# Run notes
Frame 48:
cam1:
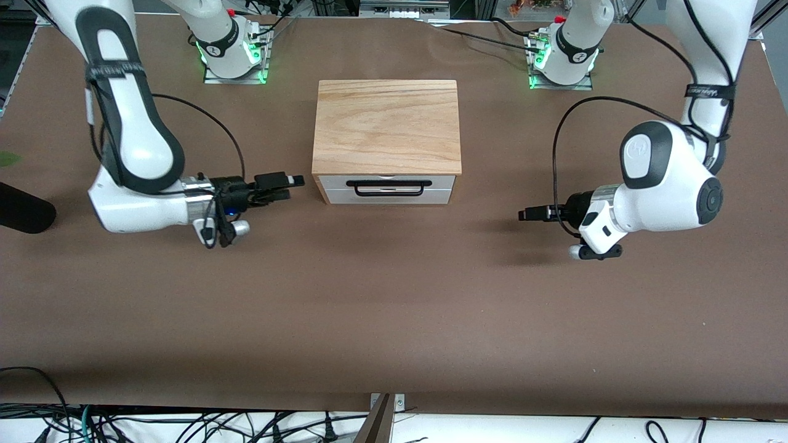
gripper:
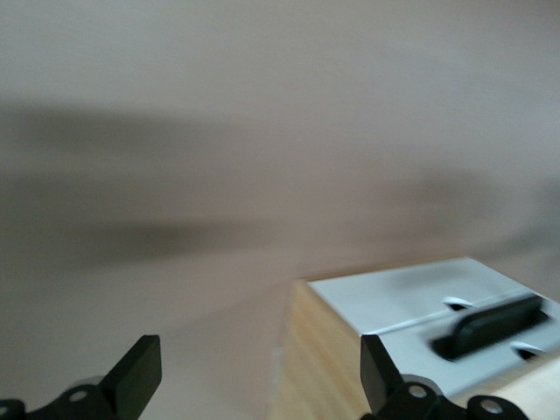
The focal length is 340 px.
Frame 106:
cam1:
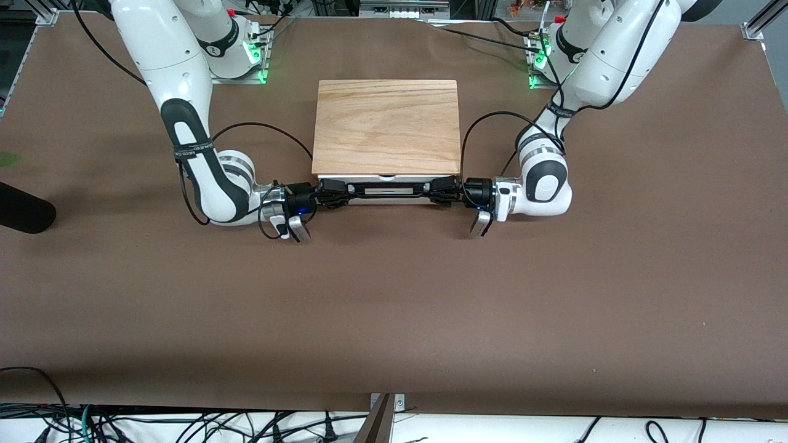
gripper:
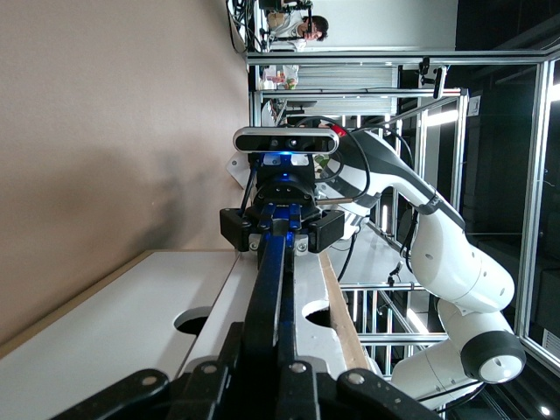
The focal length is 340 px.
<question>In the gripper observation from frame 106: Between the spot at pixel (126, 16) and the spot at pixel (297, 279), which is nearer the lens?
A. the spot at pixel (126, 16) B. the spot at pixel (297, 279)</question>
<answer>B</answer>
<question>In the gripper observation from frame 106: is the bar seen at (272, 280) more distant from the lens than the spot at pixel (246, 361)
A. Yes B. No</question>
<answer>A</answer>
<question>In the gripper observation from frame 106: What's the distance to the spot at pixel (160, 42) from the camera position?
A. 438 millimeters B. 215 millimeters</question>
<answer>A</answer>
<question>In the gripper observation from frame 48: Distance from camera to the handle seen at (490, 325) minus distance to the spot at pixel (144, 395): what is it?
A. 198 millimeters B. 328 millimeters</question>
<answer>A</answer>
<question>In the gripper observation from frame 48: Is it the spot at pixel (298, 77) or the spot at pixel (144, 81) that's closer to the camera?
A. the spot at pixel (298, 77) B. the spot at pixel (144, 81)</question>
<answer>B</answer>
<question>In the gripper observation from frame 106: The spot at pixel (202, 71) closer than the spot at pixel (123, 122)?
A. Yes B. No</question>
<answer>B</answer>
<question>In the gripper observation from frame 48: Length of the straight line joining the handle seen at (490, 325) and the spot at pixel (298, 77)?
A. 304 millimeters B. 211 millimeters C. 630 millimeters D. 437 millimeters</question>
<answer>A</answer>
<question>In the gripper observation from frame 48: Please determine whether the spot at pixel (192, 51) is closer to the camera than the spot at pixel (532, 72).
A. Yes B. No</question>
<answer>A</answer>
